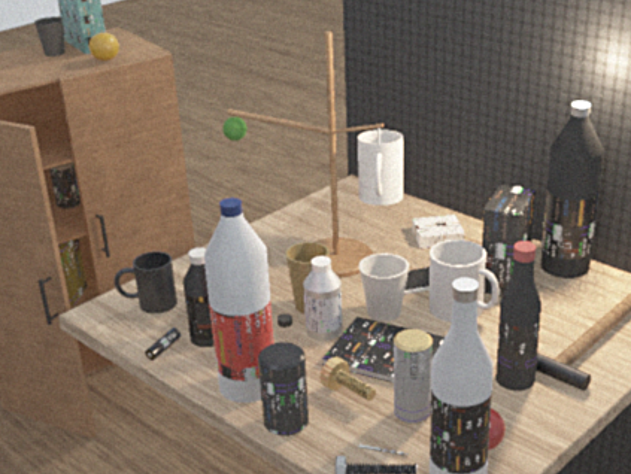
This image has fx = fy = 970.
Q1. What's the range from the camera to the box @ [436, 230]? No need to be exact. Spell it out.
A1. Six feet

Q2. Let me know the depth of the mug @ [449, 273]. No need to be exact. Spell it out.
A2. Five feet

Q3. From this vantage point, how far off is the spot at pixel [537, 306]? No need to be exact. Spell it out.
A3. Five feet

Q4. Taking 3 feet as the threshold, is the spot at pixel [507, 333] beyond it from the camera?
A4. Yes

Q5. camera to the spot at pixel [311, 291] distance pls
No need to be exact. Spell it out.
A5. Five feet

